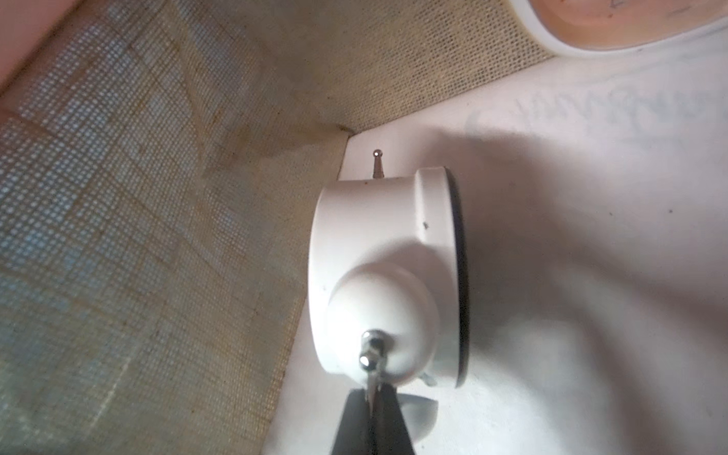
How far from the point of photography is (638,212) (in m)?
0.127

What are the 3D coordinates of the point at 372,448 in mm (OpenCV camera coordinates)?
(2, 48, 80)

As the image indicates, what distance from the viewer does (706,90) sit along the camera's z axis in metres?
0.124

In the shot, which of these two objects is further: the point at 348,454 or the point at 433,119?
the point at 433,119

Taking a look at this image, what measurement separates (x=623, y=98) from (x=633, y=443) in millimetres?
120

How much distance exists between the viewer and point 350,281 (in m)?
0.103

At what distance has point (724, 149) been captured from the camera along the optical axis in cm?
11.6

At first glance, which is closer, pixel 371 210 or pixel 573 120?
pixel 371 210

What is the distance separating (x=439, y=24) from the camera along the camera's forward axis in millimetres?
172

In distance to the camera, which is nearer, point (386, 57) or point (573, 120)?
point (573, 120)

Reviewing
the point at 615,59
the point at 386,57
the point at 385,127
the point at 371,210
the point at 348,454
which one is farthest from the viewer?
the point at 385,127

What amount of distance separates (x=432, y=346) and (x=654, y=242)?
88 mm

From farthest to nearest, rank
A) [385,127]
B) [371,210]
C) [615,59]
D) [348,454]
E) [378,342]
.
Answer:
[385,127], [615,59], [371,210], [378,342], [348,454]

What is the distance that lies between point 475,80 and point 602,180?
8.5 cm

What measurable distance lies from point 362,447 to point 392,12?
6.87 inches

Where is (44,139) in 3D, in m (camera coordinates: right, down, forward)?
(-0.095, -0.024, 0.101)

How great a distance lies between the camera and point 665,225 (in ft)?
0.396

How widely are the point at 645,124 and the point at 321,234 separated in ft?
0.424

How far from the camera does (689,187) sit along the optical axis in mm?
119

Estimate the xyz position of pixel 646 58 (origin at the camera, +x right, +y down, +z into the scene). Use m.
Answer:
(0.113, -0.063, 0.141)

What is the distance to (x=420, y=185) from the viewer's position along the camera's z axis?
0.390 feet

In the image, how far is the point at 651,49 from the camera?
14.0cm

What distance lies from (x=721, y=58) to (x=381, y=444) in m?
0.165
